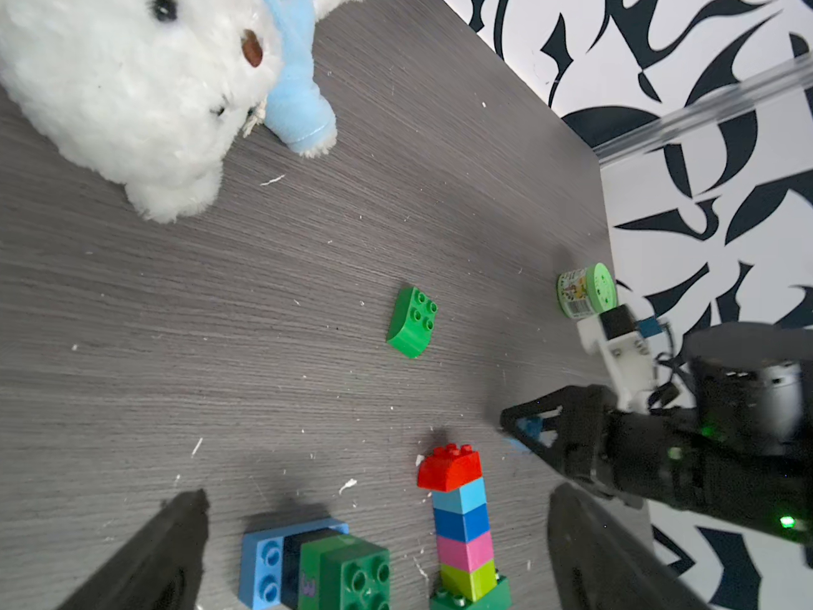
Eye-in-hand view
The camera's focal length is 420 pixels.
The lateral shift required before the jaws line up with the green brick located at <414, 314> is 0.04 metres to the right.
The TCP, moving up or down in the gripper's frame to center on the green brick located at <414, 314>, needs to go 0.09 metres down.
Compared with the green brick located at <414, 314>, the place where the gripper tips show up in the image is lower.
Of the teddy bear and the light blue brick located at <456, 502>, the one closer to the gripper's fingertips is the teddy bear.
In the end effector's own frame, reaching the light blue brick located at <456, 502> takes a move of 0.07 metres to the right, 0.21 metres down and 0.16 metres forward.
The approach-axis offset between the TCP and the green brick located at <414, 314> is 0.24 metres.
